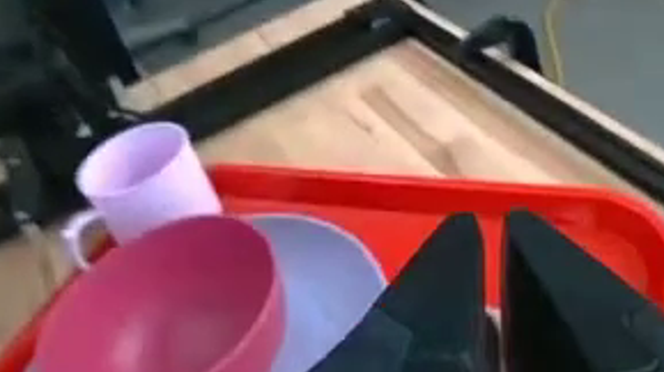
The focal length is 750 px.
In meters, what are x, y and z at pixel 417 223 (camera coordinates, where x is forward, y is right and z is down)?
(0.565, 0.066, 0.028)

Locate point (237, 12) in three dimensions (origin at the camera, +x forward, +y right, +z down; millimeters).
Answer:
(2841, -352, -663)

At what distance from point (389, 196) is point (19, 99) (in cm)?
32.8

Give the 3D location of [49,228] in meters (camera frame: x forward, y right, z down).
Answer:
(0.709, -0.252, 0.036)

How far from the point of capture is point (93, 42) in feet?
2.976

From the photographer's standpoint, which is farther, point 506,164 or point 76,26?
point 76,26

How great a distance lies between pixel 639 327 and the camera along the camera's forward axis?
0.067 metres

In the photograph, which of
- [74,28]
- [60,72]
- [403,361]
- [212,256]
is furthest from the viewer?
[74,28]

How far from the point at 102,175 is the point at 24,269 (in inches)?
5.70

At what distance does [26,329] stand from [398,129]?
334mm

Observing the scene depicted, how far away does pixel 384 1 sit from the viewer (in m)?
0.819

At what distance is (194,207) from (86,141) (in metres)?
0.183

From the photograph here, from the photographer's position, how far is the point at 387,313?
73 millimetres

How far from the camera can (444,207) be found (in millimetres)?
561

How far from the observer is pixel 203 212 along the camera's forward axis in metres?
0.594

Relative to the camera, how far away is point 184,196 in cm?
57.7

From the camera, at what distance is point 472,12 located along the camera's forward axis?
244.1 centimetres

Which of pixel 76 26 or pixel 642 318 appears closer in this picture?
pixel 642 318

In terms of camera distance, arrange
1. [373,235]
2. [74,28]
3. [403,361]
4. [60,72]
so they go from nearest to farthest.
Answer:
[403,361] → [373,235] → [60,72] → [74,28]

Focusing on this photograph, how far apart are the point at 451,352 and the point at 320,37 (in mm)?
767

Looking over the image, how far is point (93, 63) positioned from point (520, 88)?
514 millimetres

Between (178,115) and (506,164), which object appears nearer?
(506,164)

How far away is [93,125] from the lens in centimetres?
71.7
